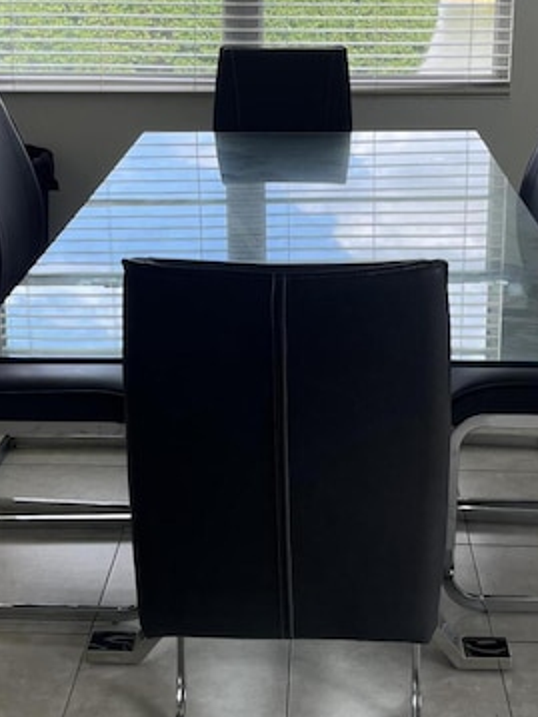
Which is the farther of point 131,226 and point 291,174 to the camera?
point 291,174

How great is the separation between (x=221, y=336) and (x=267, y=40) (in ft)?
9.31

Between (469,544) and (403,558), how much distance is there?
46.5 inches

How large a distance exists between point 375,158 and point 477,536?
39.9 inches

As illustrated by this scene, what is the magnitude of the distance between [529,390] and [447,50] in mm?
2129

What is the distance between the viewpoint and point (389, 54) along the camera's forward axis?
4209mm

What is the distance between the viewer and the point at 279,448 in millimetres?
1668

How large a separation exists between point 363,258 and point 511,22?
2.26 metres

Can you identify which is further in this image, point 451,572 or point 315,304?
point 451,572

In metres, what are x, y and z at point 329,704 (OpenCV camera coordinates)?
(0.11, 0.62, 2.30)

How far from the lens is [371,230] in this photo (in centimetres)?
246

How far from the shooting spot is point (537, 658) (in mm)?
2441

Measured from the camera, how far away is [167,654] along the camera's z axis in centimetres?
246

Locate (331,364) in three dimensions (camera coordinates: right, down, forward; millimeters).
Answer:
(81, 6, 1611)

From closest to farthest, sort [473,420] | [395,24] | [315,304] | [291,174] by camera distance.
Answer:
[315,304], [473,420], [291,174], [395,24]

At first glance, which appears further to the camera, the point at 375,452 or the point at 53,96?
the point at 53,96

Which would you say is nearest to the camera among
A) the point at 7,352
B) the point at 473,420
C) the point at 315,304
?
the point at 315,304

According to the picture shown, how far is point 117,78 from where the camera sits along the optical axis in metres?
4.26

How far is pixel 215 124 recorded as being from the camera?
12.2 ft

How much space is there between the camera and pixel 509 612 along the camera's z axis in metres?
2.59

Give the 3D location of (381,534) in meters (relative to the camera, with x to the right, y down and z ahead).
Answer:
(0.15, 0.24, 1.73)

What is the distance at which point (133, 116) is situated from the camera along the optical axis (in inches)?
168

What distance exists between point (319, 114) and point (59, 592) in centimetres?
177
